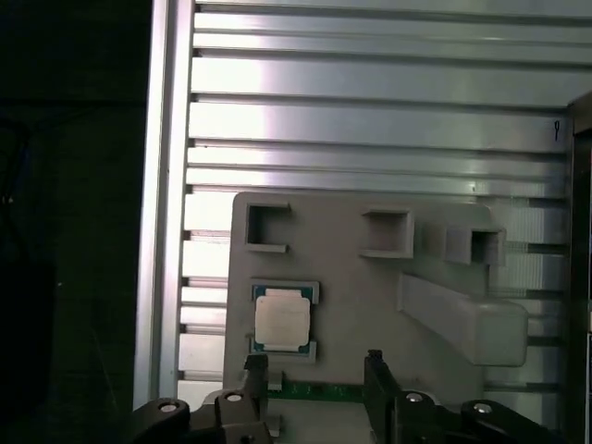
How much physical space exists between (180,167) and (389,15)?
0.226 meters

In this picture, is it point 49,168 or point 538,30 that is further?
point 49,168

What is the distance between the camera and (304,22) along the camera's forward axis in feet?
1.049

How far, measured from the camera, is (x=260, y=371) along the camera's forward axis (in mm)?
138

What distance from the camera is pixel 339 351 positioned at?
305 mm

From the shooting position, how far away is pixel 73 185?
115.5 centimetres

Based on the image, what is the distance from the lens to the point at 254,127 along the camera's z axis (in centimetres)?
31.7

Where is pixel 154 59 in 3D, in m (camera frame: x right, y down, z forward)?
(-0.122, -0.145, 0.317)

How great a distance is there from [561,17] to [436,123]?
0.145 meters

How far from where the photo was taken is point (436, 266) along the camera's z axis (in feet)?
1.010

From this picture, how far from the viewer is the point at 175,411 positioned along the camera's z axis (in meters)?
0.101

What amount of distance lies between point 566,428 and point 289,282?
0.871 ft

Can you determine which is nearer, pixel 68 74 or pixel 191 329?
pixel 191 329

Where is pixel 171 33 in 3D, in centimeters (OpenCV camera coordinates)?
(-10.7, -16.9, 31.9)

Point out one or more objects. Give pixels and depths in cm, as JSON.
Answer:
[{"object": "cpu", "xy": [282, 320], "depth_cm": 29.2}, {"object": "grey fixture tray", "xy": [357, 296], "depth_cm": 30.6}, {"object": "narrow green strip", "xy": [315, 393], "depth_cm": 28.9}]

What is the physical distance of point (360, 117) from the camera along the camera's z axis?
0.318 metres

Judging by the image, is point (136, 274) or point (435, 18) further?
point (136, 274)

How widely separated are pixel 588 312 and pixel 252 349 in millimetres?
273
